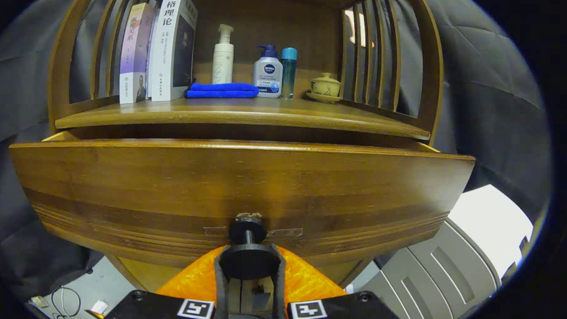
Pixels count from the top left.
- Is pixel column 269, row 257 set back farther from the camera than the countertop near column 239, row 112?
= no
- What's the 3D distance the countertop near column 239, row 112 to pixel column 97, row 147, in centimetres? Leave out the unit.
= 13.5
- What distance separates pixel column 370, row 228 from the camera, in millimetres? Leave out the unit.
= 164
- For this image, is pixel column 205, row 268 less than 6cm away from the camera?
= no
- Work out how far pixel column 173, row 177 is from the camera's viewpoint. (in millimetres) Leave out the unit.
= 111
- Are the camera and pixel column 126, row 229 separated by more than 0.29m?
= no
